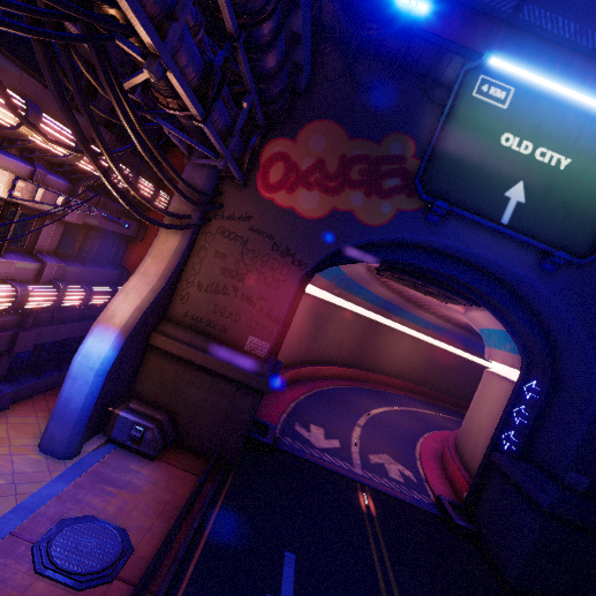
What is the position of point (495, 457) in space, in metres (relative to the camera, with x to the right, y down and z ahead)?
(10.02, 8.07, 18.44)

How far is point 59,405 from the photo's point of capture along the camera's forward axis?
11.6 meters

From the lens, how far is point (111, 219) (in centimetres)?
975

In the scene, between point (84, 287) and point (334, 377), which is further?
point (334, 377)

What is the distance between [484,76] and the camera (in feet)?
46.4

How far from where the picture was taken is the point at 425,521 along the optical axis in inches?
691

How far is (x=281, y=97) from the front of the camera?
13.2m

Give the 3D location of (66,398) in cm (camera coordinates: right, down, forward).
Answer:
(-718, 311, 1162)

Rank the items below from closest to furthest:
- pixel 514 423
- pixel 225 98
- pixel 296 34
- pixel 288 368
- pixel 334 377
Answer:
pixel 296 34 < pixel 225 98 < pixel 514 423 < pixel 288 368 < pixel 334 377

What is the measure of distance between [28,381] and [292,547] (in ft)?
37.1

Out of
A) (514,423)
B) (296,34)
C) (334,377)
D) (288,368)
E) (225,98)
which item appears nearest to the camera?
(296,34)

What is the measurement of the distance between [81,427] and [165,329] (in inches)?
182

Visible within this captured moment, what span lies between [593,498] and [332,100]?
64.2 feet

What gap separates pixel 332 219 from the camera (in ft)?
49.5

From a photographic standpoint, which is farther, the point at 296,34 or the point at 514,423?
the point at 514,423

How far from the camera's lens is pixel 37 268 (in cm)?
1193

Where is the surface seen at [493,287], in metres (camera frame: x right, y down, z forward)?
(9.39, -0.50, 17.42)

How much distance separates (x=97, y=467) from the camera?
12.0 metres

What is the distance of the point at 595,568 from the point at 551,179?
15.7 metres

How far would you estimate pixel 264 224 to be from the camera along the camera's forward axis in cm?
1522

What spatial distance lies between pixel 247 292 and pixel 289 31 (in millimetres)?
9114

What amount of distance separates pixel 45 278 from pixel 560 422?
69.9 ft

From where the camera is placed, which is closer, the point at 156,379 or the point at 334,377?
the point at 156,379
